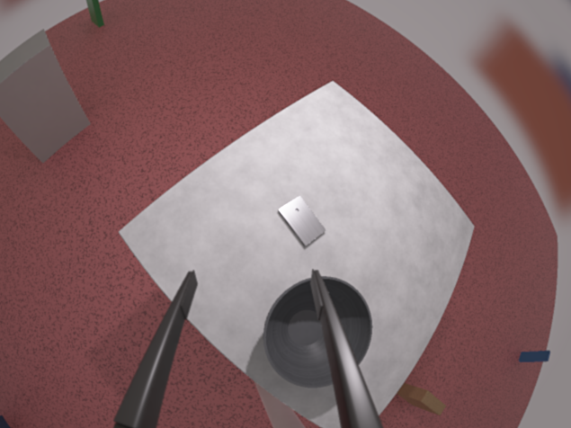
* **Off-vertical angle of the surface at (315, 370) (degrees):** 35
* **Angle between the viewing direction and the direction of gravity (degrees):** 24
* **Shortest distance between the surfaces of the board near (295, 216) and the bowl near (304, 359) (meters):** 0.09
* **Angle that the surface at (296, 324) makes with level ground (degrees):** 0
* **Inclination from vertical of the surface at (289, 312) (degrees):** 48
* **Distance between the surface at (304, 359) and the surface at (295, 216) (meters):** 0.27
